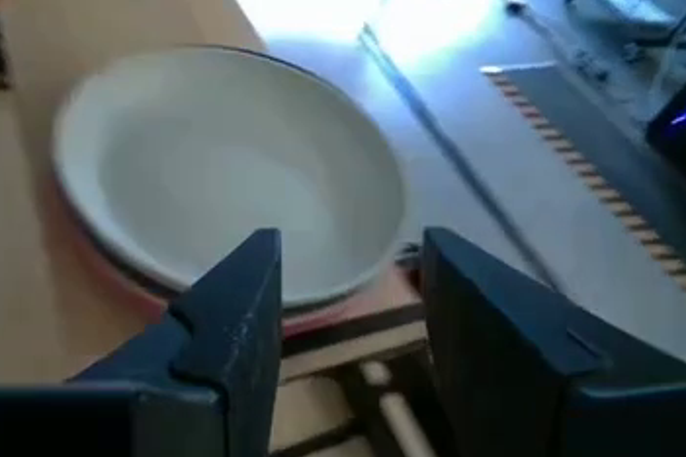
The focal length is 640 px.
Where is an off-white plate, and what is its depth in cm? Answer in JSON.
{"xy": [214, 145], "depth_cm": 37.7}
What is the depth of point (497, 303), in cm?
7.7
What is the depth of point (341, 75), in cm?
240.3
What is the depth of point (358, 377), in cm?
48.6
